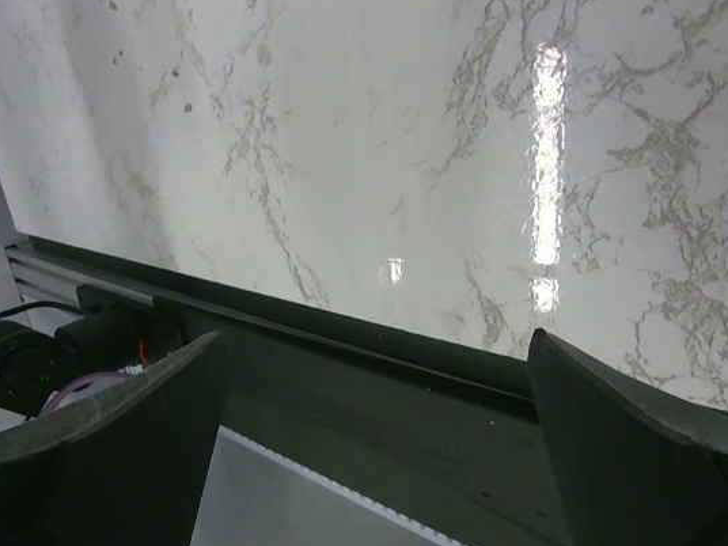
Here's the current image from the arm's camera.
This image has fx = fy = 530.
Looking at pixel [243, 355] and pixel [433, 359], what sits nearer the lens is pixel [433, 359].
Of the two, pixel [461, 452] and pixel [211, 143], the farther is pixel [211, 143].
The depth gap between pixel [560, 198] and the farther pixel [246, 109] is 110 millimeters.
